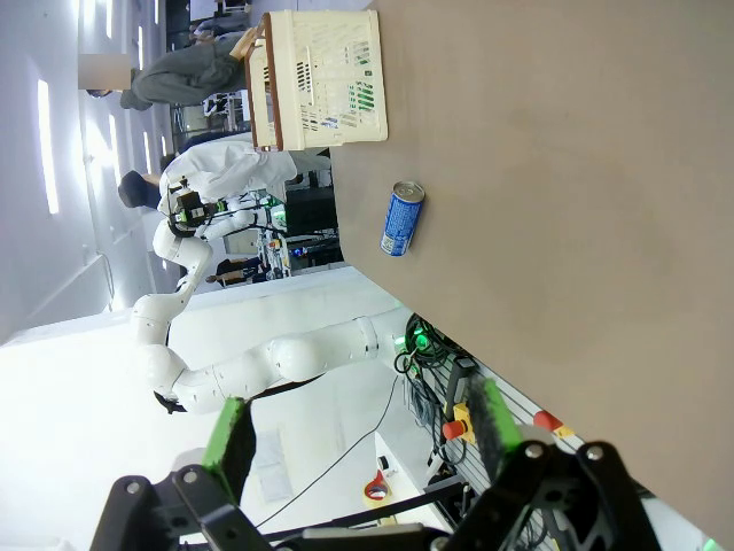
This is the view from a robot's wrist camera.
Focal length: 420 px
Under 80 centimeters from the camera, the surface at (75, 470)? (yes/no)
no
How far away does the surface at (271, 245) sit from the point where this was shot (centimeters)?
314 centimeters
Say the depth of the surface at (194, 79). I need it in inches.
60 inches
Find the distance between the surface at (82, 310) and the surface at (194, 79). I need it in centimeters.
226 centimeters
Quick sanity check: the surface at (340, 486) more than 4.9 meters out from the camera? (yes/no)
no
